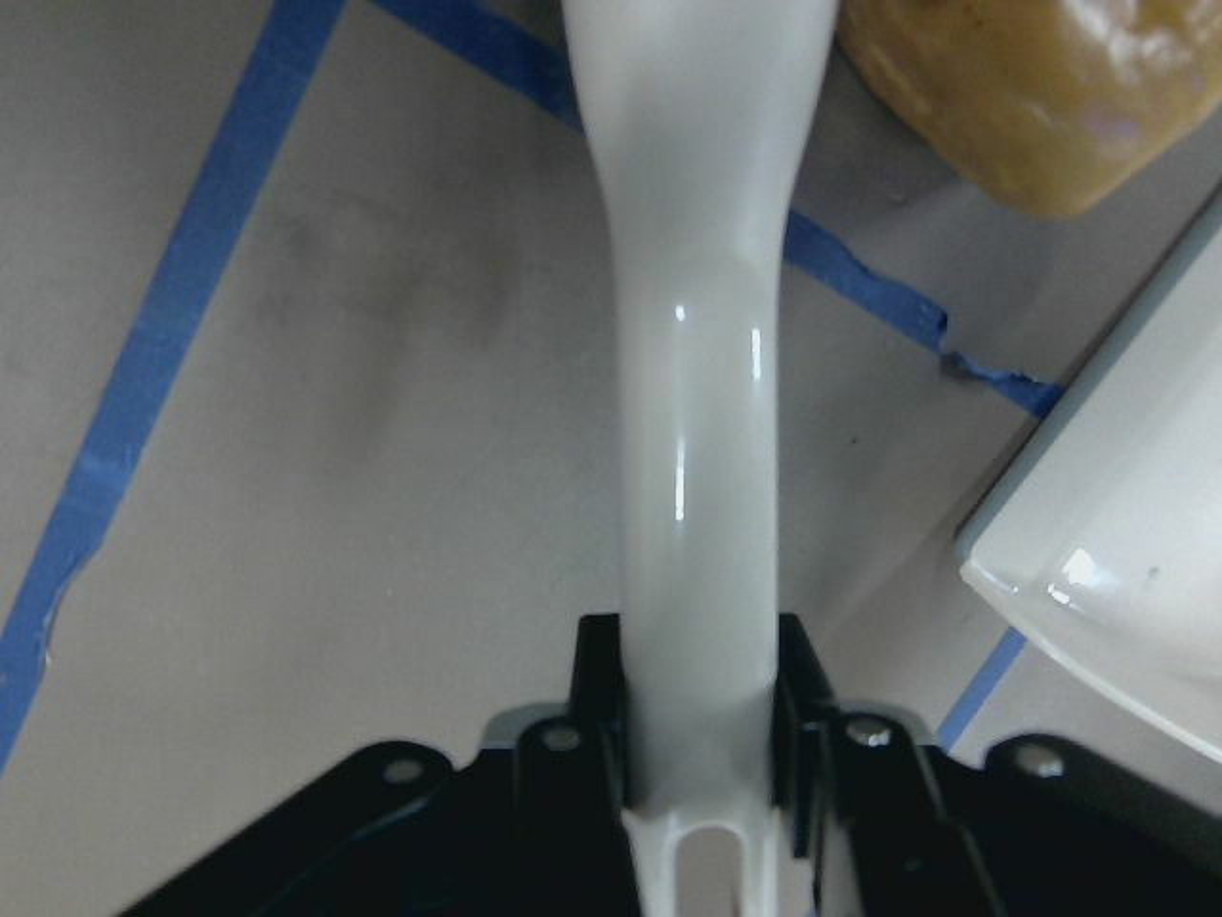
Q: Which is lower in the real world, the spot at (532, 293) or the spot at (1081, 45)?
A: The spot at (532, 293) is lower.
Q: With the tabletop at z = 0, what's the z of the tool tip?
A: The drop is 5.6 cm.
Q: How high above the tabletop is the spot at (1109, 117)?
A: Its height is 5.1 cm.
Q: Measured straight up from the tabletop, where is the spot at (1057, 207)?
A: Its height is 3.9 cm.
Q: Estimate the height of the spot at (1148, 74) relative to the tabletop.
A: Its height is 5.3 cm.
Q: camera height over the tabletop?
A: It's 17.8 cm up.
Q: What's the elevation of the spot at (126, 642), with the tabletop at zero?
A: Its height is 0.0 cm.
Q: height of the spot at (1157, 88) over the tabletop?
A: It's 5.2 cm up.
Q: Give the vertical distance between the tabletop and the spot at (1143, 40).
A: It's 5.5 cm up.
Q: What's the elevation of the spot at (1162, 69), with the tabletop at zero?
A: It's 5.3 cm up.
